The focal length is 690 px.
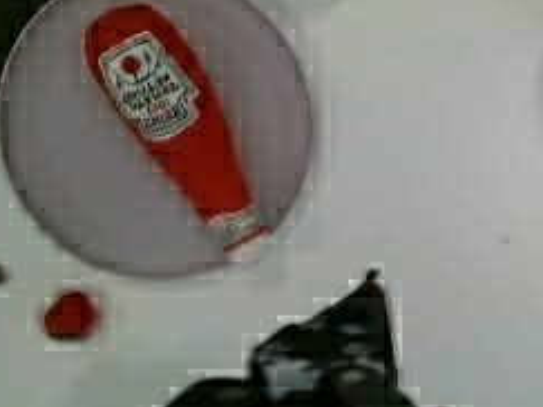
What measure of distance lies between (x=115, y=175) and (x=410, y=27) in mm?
248

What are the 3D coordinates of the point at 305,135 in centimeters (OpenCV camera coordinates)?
(2.5, -5.1, 51.7)

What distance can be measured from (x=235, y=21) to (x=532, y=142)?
0.242 meters

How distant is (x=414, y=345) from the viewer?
0.520 m

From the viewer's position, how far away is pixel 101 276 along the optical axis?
545mm

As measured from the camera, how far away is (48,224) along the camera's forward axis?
1.733 feet

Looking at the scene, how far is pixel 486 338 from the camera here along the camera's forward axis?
20.21 inches

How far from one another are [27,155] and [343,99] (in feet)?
0.773

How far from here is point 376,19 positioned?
51.3cm

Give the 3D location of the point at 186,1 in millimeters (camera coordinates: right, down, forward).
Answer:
(-63, -152, 523)

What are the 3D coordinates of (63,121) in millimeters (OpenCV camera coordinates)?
(-153, -61, 531)

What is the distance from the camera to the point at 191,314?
54.0 centimetres

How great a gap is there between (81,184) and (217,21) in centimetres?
15.9

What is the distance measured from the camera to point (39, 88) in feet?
1.738

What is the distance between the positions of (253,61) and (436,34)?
140mm

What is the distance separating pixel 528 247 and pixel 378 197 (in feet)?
0.395

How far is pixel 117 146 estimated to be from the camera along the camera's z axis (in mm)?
533

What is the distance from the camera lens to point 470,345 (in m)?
0.515
